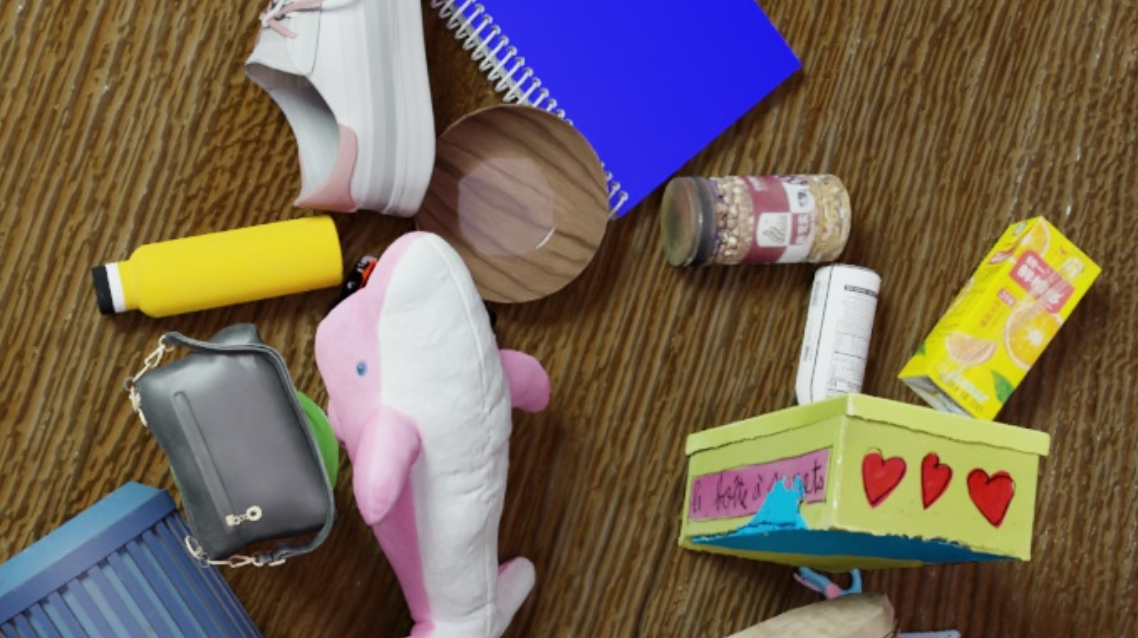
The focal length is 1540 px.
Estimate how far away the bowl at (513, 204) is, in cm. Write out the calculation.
Opposite edges: (513, 104), (513, 304)
Physical span ≈ 12.3 cm
Span in the image = 304 - 104 = 200 px
Distance = focal length * physical span / span in the image = 1540 * 12.3 / 200 = 94.7 cm
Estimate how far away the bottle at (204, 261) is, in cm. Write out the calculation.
Opposite edges: (96, 291), (341, 247)
Physical span ≈ 14.7 cm
Span in the image = sqrt((341 - 96)^2 + (291 - 247)^2) = 249 px
Distance = focal length * physical span / span in the image = 1540 * 14.7 / 249 = 90.9 cm
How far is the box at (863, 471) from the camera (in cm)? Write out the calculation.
Opposite edges: (685, 469), (1037, 499)
Physical span ≈ 20.4 cm
Span in the image = sqrt((1037 - 685)^2 + (499 - 469)^2) = 353 px
Distance = focal length * physical span / span in the image = 1540 * 20.4 / 353 = 89.0 cm
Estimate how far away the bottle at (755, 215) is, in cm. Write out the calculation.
Opposite edges: (659, 219), (851, 216)
Physical span ≈ 12.1 cm
Span in the image = sqrt((851 - 659)^2 + (219 - 216)^2) = 192 px
Distance = focal length * physical span / span in the image = 1540 * 12.1 / 192 = 97.1 cm
